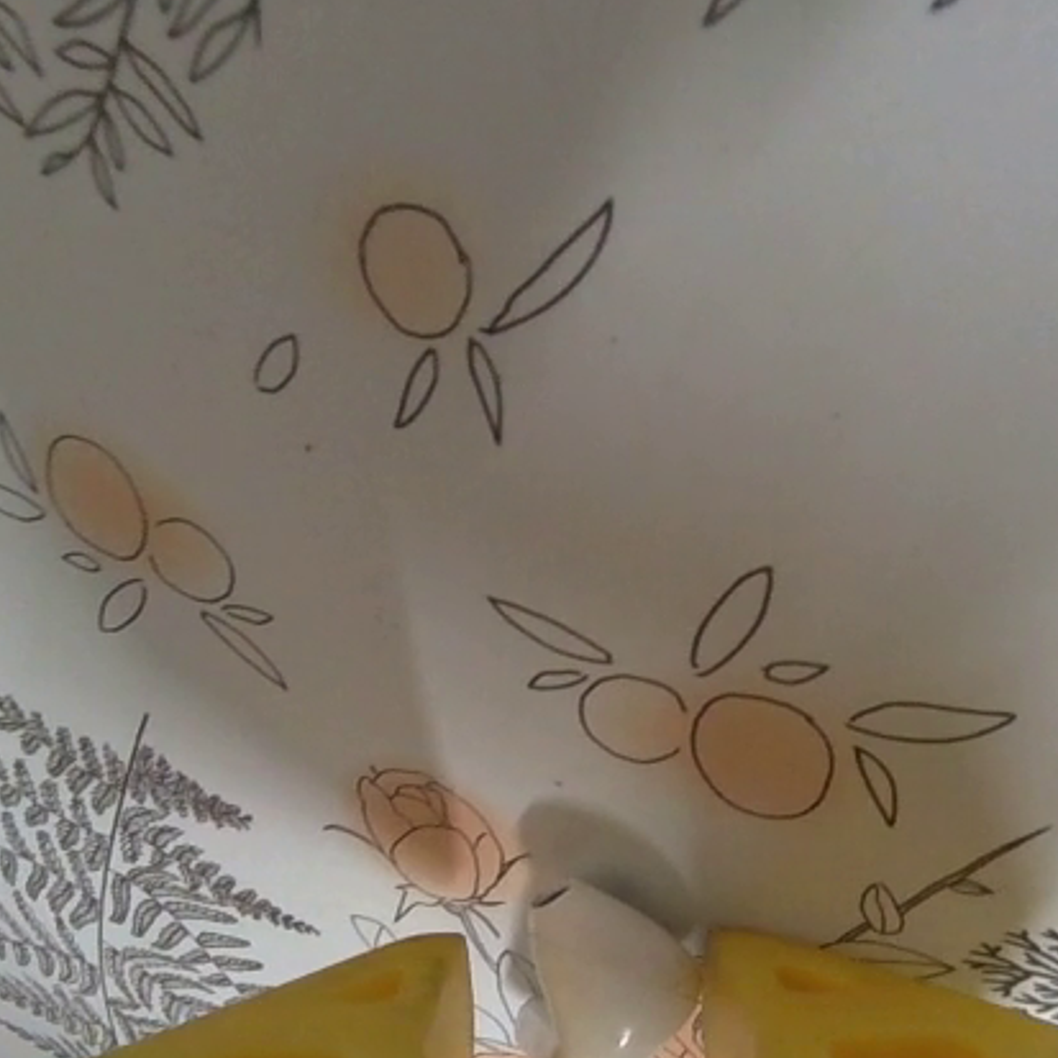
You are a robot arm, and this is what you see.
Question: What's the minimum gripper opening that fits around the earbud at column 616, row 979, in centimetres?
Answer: Approximately 1.6 cm.

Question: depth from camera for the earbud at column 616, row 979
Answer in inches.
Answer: I'd estimate 3.4 in.

